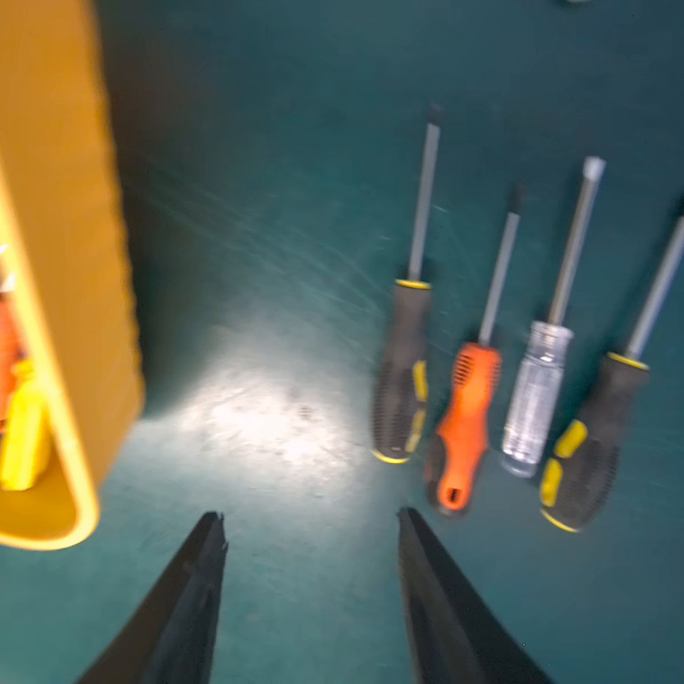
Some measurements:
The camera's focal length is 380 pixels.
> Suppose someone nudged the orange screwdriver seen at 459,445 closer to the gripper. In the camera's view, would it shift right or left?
left
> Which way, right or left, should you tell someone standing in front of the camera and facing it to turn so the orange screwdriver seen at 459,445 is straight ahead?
left
